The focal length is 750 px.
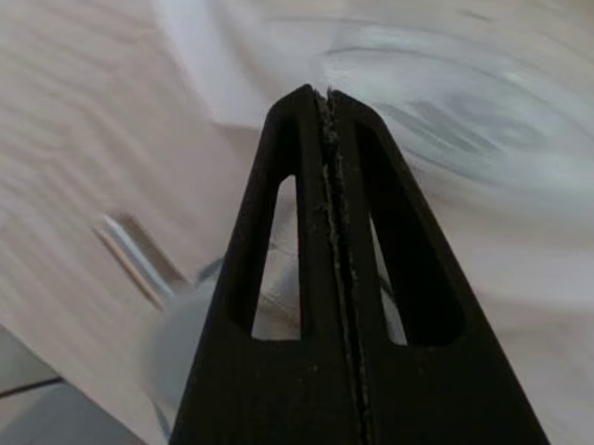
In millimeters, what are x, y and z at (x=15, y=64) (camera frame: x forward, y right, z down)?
(432, -169, -95)

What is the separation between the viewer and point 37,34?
0.43 m

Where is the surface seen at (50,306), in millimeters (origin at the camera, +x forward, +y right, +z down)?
(407, -135, 45)

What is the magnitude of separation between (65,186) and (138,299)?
78 mm

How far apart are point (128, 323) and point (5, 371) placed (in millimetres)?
906

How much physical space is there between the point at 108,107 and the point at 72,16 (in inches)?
2.53

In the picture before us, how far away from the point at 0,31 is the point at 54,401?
0.57 metres

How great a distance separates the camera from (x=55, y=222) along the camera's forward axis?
41.5 centimetres

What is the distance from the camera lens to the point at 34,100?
42.7cm

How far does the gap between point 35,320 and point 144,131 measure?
11.9 centimetres

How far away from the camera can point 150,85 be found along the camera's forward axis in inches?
16.54

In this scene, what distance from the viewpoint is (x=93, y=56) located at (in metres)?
0.43

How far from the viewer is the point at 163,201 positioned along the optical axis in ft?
1.34

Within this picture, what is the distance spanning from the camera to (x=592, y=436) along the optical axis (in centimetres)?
37.2

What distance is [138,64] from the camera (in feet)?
1.39

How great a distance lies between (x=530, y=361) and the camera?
0.38m

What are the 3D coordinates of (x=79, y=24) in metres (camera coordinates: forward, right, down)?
(0.432, -0.131, -0.118)
